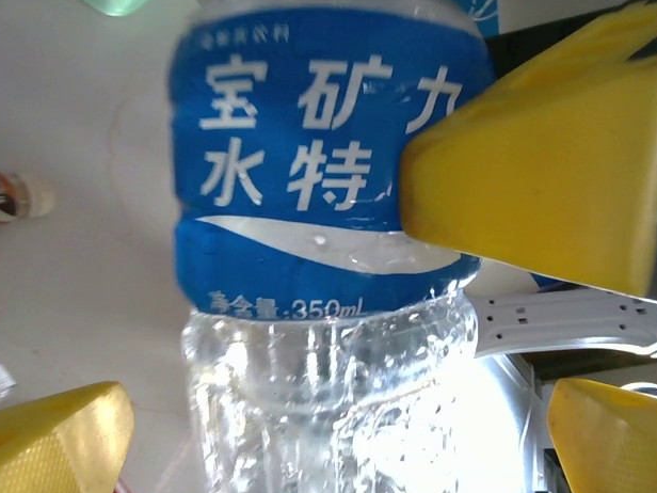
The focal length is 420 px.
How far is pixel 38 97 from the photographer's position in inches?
14.16

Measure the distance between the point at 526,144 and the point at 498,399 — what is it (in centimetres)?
77.7

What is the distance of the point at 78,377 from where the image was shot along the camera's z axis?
0.305 m

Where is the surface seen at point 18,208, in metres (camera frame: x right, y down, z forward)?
(-0.217, -0.027, 0.293)

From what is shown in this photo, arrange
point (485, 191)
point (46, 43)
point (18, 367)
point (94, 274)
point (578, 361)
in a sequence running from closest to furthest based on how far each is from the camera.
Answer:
point (485, 191)
point (18, 367)
point (94, 274)
point (46, 43)
point (578, 361)

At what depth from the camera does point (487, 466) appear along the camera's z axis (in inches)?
24.84

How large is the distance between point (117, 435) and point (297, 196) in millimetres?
70

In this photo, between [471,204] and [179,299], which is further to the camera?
[179,299]

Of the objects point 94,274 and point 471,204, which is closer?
point 471,204

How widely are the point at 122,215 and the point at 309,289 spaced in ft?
1.191

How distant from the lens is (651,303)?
0.380m

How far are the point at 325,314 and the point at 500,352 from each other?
38.4 cm

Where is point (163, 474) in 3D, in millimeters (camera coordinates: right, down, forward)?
(-127, 175, 321)

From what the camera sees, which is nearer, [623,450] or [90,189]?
[623,450]

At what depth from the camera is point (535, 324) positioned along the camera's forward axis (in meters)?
0.392

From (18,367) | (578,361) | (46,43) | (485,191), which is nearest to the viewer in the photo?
(485,191)

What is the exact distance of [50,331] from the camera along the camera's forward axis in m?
0.304

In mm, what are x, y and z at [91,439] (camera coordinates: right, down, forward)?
(-46, 37, 80)

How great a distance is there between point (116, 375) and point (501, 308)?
34.3 centimetres

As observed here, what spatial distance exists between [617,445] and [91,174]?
40.5cm

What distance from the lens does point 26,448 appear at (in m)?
0.065

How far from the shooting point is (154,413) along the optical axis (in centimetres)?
33.2

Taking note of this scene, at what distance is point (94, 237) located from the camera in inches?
13.77
